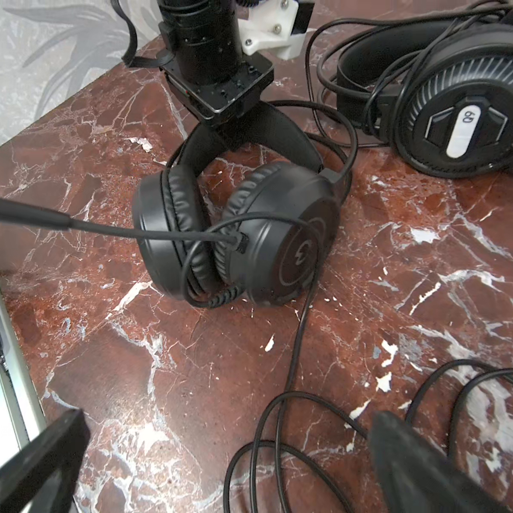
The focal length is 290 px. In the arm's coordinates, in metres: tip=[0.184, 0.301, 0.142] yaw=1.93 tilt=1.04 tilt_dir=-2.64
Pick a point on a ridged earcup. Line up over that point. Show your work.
Ridged earcup: at (468, 120)
Where the gripper would land: (262, 437)
Gap right in the picture ~ 0.171 m
Gap up in the picture ~ 0.183 m
Picture right, in the arm's axes = (cos(yaw), sin(yaw)) = (cos(1.93), sin(1.93)) = (-0.352, 0.936)
Picture up, in the arm's axes = (-sin(yaw), cos(yaw)) = (-0.936, -0.352)
Move = gap right * picture right + gap up * picture up = 0.171 * (-0.352, 0.936) + 0.183 * (-0.936, -0.352) = (-0.231, 0.096) m
New position = tip + move = (0.184, 0.301) + (-0.231, 0.096) = (-0.047, 0.397) m
Length of the move = sqrt((-0.231)**2 + 0.096**2) = 0.250 m
Lined up before moving (within 0.02 m)? 0.250 >= 0.02, so no
